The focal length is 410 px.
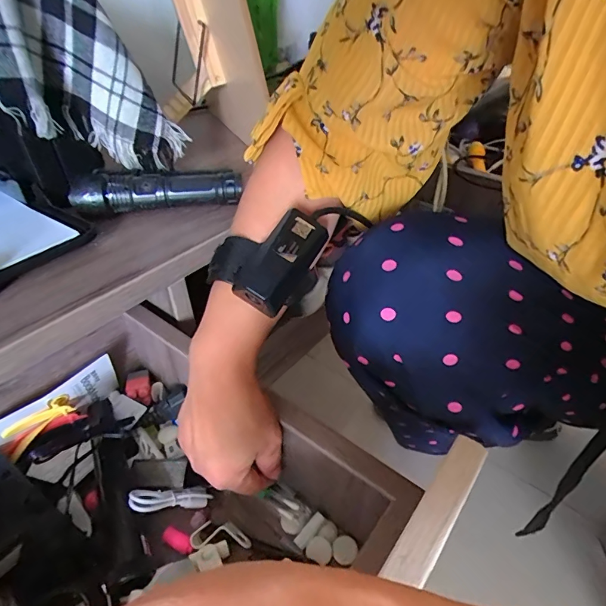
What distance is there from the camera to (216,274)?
29.6 centimetres

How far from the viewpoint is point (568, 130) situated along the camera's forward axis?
6.68 inches

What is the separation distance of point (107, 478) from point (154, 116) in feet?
1.201

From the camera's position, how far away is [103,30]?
379 mm

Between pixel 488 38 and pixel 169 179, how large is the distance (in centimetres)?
31.7

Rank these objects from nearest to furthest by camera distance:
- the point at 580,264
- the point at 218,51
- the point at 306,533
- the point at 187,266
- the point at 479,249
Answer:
the point at 580,264
the point at 479,249
the point at 306,533
the point at 187,266
the point at 218,51

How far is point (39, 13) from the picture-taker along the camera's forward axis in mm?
359

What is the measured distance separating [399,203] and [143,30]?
66.3cm

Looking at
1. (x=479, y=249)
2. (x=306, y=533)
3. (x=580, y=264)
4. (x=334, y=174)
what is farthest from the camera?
(x=306, y=533)

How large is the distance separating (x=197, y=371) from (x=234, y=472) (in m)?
0.079

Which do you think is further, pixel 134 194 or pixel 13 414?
pixel 134 194

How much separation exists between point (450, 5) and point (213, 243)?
0.263 metres

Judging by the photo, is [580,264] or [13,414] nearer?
[580,264]

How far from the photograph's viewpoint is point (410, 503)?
26.6 cm

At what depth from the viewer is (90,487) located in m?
0.368

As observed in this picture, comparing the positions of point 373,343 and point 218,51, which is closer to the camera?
point 373,343

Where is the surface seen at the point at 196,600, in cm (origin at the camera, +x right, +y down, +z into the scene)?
(-2.9, 8.2, 11.4)

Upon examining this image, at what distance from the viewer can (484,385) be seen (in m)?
0.257

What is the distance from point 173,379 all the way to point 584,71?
0.412 metres

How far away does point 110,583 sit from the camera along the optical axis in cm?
29.2

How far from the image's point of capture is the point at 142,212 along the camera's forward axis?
0.431 meters

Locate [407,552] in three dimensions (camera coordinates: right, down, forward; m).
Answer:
(0.052, 0.124, 0.204)

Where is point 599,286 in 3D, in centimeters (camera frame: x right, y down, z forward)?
(13.5, -0.8, 18.7)
